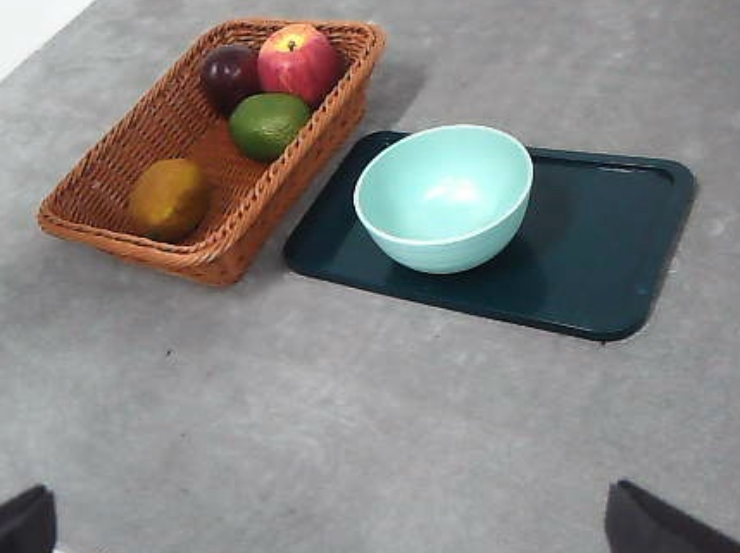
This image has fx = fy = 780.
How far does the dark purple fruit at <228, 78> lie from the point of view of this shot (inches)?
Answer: About 27.0 in.
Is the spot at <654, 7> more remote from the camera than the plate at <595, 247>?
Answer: yes
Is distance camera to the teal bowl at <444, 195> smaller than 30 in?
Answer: yes
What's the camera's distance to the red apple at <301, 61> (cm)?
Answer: The depth is 65.4 cm.
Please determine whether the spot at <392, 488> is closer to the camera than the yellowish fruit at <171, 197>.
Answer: yes
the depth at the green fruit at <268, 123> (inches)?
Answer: The camera is 25.0 in from the green fruit at <268, 123>.
